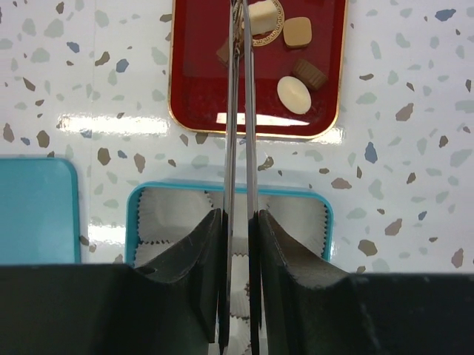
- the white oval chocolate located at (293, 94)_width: 1.1 in
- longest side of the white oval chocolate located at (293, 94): 1.6 in
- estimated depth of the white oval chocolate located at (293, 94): 11.0 in
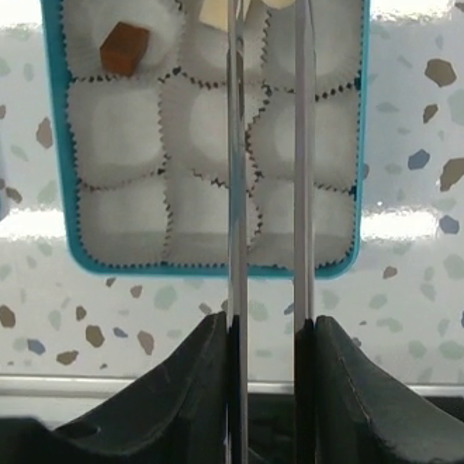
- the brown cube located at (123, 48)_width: 0.9 in
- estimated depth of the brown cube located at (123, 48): 13.2 in
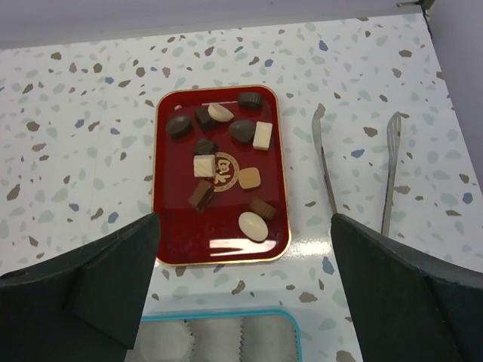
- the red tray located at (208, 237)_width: 6.6 in
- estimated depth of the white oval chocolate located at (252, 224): 13.8 in
